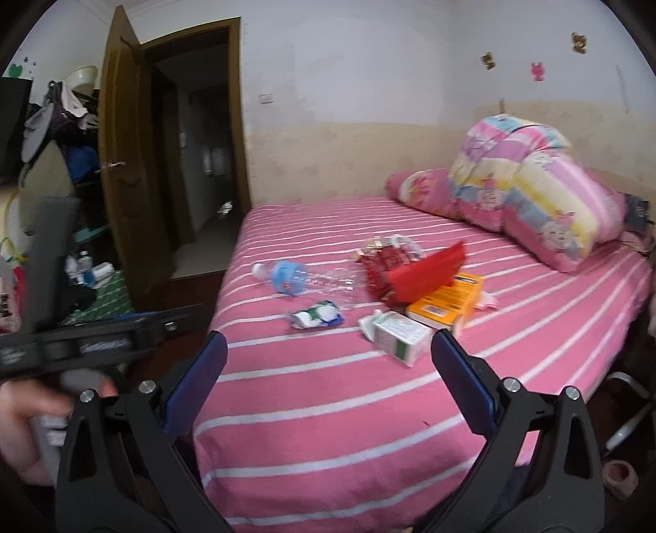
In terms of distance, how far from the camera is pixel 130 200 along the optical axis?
1.100m

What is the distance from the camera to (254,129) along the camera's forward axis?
1533 mm

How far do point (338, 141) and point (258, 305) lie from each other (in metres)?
1.592

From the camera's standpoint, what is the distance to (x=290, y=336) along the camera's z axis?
36.4 centimetres

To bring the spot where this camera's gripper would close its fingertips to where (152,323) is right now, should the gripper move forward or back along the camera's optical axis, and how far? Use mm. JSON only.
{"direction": "back", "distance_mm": 31}

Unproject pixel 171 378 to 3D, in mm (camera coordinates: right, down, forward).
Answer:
(-59, 43, 74)

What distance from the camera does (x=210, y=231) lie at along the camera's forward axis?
3137 mm

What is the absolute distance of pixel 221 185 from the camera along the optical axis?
13.696 feet

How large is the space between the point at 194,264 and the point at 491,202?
229.5cm

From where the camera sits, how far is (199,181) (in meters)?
3.197

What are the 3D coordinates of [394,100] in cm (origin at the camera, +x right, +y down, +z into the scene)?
(51.4, -129.2, 165.7)

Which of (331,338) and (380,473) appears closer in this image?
(380,473)

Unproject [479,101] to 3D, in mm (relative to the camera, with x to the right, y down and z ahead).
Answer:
(1405, -1522, 1697)

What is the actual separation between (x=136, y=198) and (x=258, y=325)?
56.37 inches

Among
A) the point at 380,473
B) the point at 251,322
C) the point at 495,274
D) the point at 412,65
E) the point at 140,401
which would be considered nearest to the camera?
the point at 140,401

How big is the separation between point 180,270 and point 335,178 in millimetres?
1555

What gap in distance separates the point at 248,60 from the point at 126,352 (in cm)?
200.2

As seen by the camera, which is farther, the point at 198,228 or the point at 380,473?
the point at 198,228

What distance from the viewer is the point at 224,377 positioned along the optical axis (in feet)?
0.952

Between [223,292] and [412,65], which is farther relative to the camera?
[412,65]

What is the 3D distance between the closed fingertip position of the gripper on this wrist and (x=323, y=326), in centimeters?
26.5

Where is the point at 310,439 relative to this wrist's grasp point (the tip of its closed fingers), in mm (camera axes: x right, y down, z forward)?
(-21, 150, 91)

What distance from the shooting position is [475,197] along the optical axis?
71.9cm

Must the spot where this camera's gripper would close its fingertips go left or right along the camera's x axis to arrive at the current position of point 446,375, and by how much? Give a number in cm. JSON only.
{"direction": "right", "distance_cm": 5.4}

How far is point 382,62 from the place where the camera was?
1511mm

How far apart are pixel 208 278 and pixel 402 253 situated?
1749mm

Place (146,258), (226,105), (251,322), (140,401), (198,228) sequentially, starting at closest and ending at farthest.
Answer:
(140,401) < (251,322) < (146,258) < (198,228) < (226,105)
